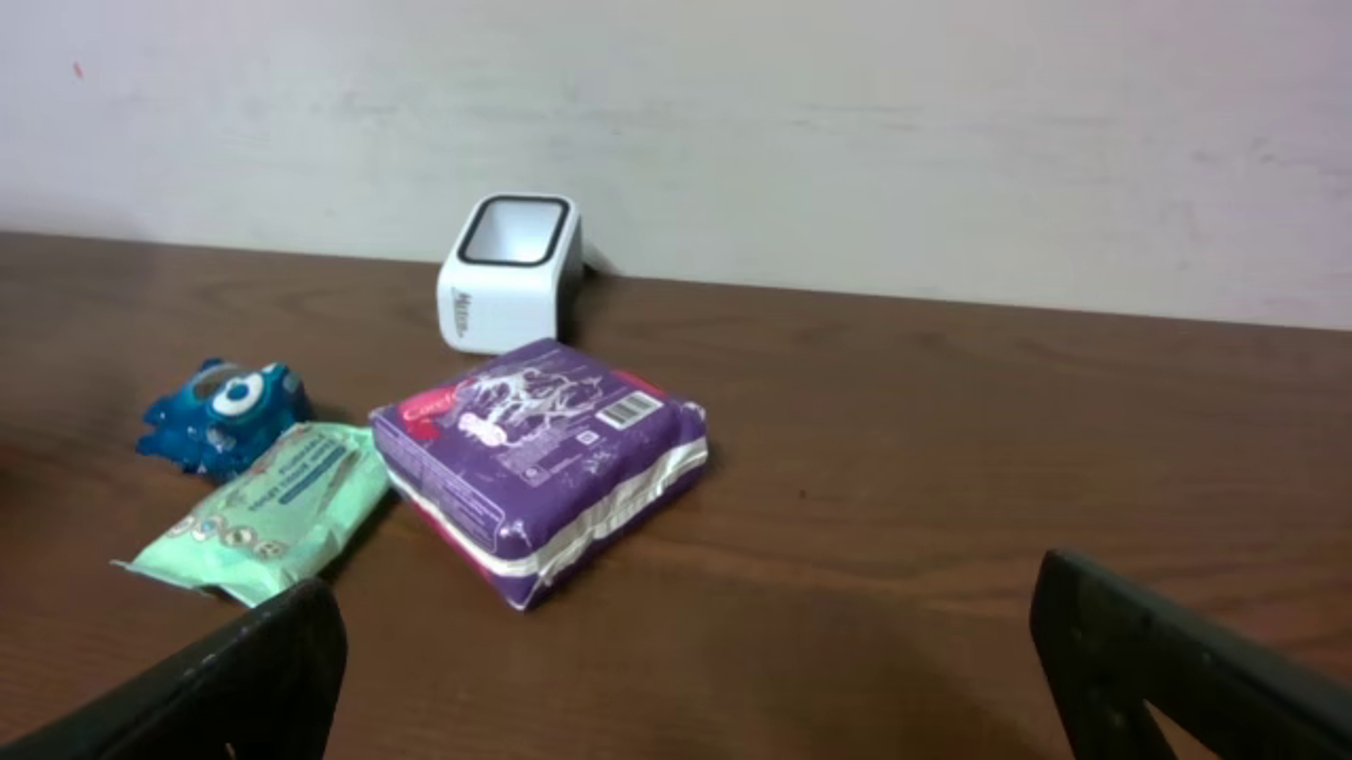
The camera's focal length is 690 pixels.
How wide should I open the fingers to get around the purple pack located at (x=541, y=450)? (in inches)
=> 4.7 in
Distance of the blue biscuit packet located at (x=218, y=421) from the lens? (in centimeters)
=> 34.2 cm
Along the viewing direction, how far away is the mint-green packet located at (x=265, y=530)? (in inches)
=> 12.0 in
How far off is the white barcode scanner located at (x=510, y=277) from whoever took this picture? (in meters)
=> 0.469 m
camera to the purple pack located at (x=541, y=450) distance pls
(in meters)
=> 0.309 m
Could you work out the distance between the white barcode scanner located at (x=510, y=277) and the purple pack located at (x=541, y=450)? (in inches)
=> 7.7 in
